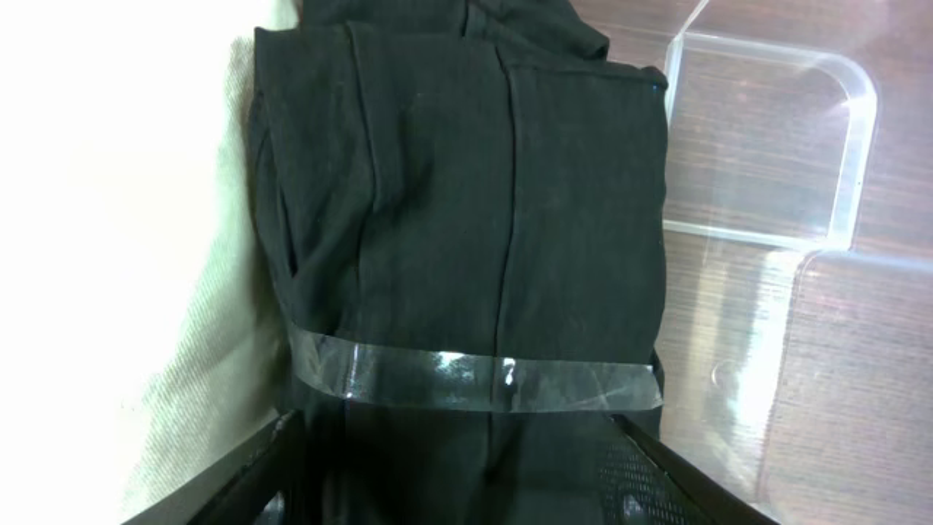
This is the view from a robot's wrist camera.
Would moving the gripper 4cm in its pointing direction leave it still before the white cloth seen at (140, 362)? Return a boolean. false
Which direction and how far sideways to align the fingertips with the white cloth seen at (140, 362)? left 7.4cm
